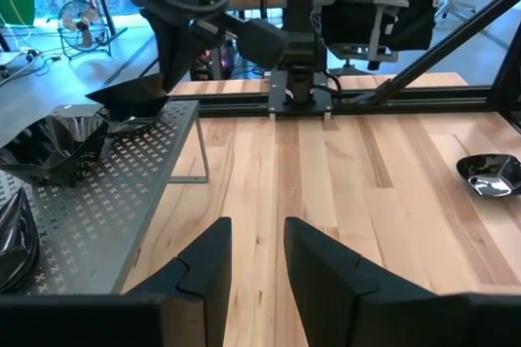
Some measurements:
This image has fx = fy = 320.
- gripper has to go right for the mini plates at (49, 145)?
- no
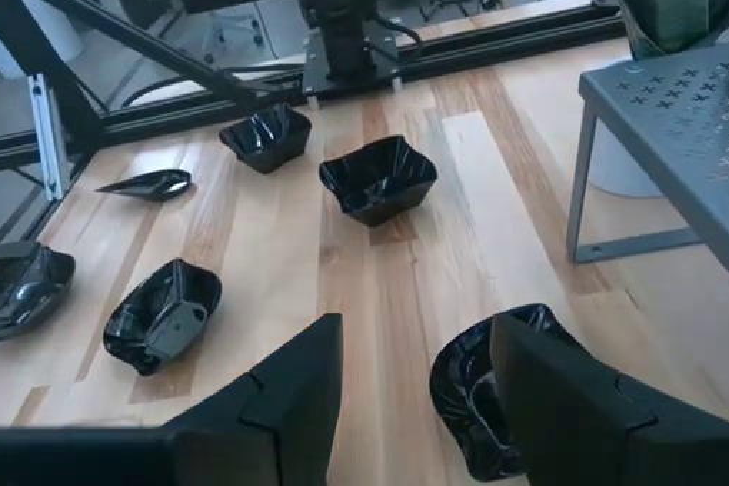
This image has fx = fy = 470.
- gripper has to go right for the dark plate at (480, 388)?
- yes
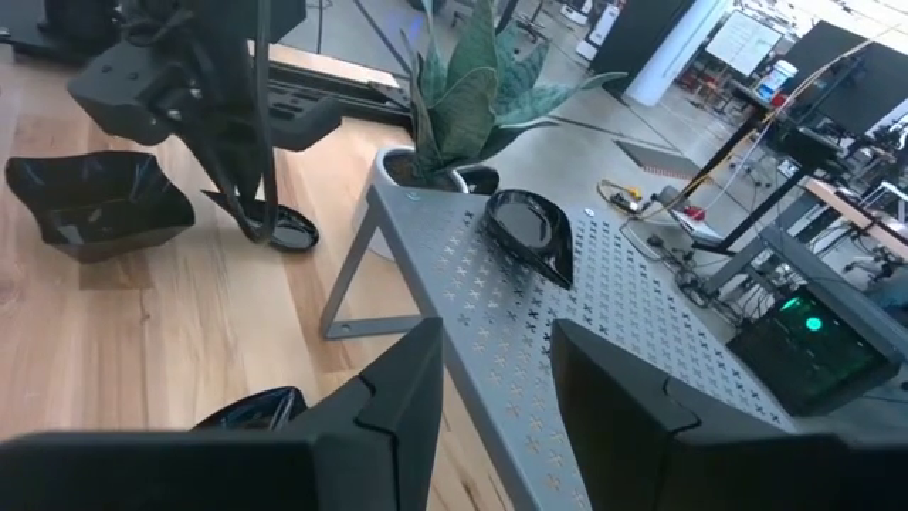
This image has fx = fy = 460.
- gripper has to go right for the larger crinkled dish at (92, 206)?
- no
